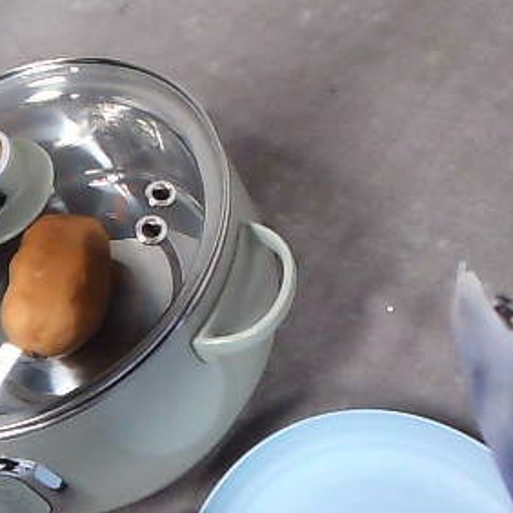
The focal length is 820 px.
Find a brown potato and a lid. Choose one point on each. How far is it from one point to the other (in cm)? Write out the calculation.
Brown potato: pixel (57, 297), depth ≈ 45.8 cm
Lid: pixel (133, 148), depth ≈ 51.7 cm
Offset in the image plane ≈ 9.2 cm
Depth offset = 51.7 - 45.8 = 5.9 cm
Total distance = √(offset in the image plane² + depth offset²) = √(9.2² + 5.9²) = 10.9 cm
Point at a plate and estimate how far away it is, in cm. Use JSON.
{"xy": [372, 499], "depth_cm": 43.6}
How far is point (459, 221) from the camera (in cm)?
52.9
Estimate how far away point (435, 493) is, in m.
0.427
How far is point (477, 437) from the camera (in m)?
0.446
